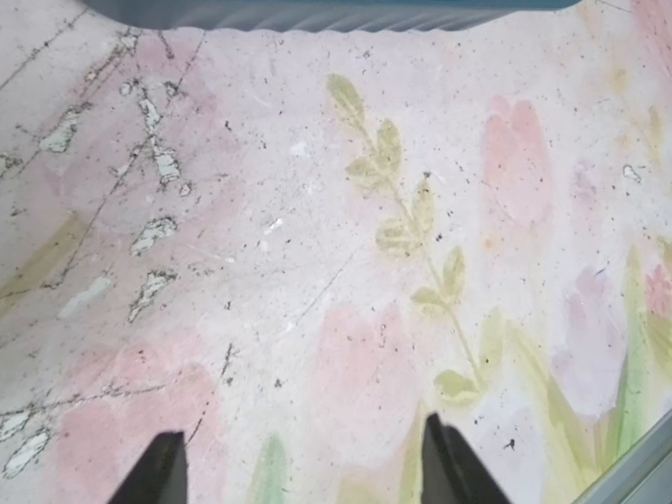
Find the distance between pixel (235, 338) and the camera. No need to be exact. Pixel (235, 338) sits about 21 centimetres away.
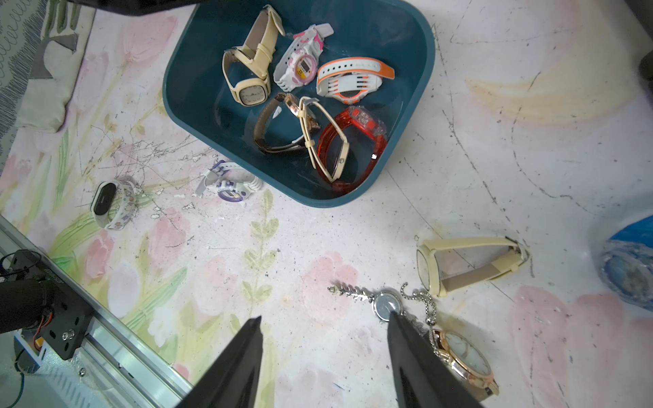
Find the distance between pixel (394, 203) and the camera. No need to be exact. Pixel (394, 203) sits about 22 centimetres away.
